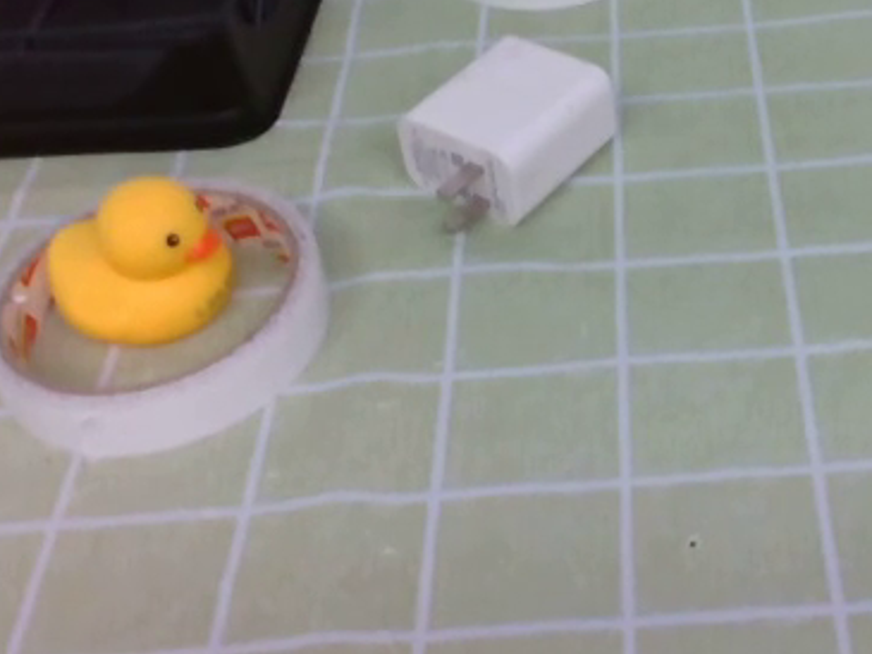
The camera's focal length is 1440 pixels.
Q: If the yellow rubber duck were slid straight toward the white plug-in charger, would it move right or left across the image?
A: Right.
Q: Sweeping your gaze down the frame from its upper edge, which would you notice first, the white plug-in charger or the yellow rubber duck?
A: The white plug-in charger.
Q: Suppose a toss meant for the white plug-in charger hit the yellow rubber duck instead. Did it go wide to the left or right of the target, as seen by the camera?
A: Left.
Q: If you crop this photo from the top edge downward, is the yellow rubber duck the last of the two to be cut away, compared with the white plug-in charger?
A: Yes.
